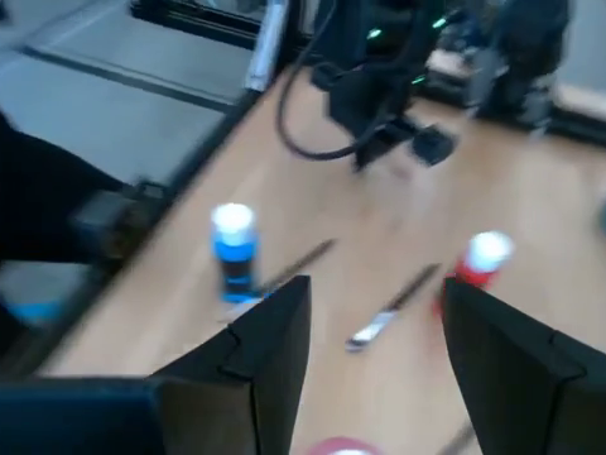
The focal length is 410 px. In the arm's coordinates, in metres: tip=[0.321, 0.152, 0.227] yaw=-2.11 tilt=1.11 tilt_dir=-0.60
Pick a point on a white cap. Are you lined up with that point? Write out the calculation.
White cap: pixel (234, 215)
Going straight down, the gripper lands: below the picture
Gap right in the picture ≈ -0.076 m
Gap up in the picture ≈ 0.154 m
Picture right, in the arm's axes = (cos(yaw), sin(yaw)) = (cos(-2.11), sin(-2.11)) = (-0.513, -0.858)
Picture up, in the arm's axes = (-sin(yaw), cos(yaw)) = (0.858, -0.513)
Move = gap right × picture right + gap up × picture up = -0.076 × (-0.513, -0.858) + 0.154 × (0.858, -0.513) = (0.171, -0.014) m
Goal = tip + move = (0.321, 0.152) + (0.171, -0.014) = (0.492, 0.138) m
Distance to move = √(0.171² + (-0.014)²) = 0.172 m
Lined up (within 0.02 m)? 0.172 ≥ 0.02, so no
